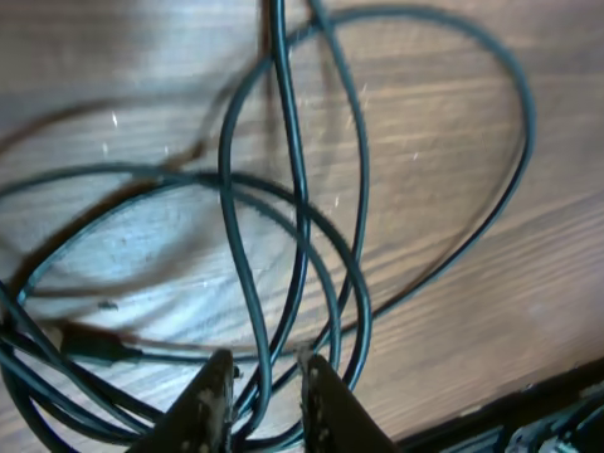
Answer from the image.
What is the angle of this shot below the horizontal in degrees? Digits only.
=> 51
